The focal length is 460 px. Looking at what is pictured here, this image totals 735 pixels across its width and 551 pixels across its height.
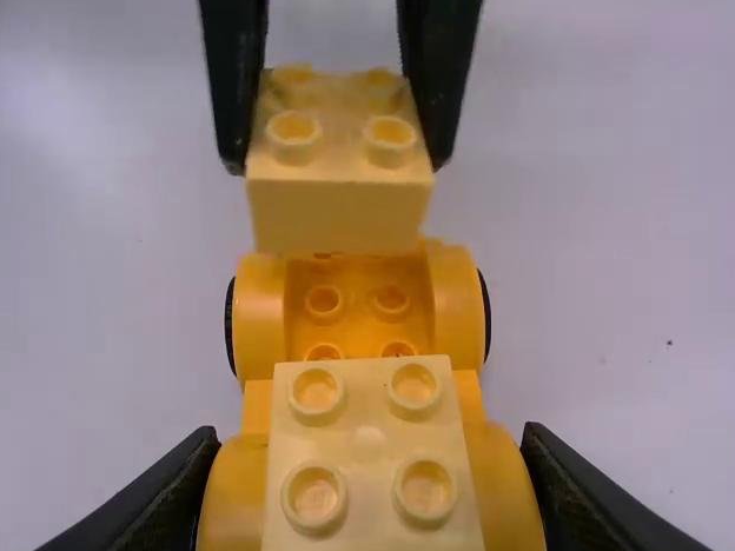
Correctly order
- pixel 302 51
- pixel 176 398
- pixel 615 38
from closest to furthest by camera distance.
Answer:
pixel 176 398
pixel 302 51
pixel 615 38

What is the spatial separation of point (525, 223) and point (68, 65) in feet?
0.744

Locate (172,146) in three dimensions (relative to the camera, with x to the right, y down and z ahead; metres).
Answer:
(-0.079, -0.052, 0.187)

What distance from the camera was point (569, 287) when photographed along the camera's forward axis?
146 mm

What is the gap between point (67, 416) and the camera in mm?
115

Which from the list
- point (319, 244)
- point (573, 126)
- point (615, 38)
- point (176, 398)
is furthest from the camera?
point (615, 38)

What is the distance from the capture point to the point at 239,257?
0.494 ft

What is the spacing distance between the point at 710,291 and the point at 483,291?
89 mm

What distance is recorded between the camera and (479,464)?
77mm

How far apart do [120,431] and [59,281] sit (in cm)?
5.8

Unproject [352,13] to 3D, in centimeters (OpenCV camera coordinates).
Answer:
(-0.9, -15.5, 27.4)

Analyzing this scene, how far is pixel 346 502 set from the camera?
0.214 feet

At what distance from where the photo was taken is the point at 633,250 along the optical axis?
158mm

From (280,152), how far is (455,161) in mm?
121

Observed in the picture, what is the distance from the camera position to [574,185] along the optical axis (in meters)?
0.179

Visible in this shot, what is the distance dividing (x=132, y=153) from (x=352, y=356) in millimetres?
138

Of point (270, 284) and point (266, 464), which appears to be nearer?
point (266, 464)

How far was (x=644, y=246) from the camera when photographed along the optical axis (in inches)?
6.27

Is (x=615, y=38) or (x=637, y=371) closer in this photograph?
(x=637, y=371)

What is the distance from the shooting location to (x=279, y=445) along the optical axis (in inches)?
2.86

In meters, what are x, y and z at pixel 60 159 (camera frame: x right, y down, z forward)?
(-0.119, -0.045, 0.180)

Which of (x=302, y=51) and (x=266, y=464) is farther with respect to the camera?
(x=302, y=51)

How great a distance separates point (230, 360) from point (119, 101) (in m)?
0.157
